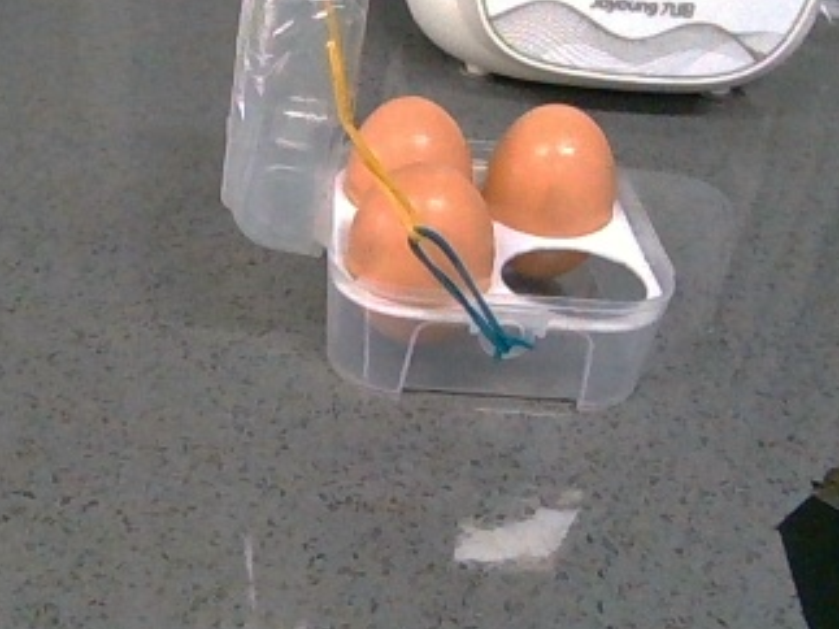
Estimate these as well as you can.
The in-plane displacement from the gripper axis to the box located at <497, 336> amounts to 5 cm to the right and 8 cm down.
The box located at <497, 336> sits 19 cm from the gripper's fingertips.
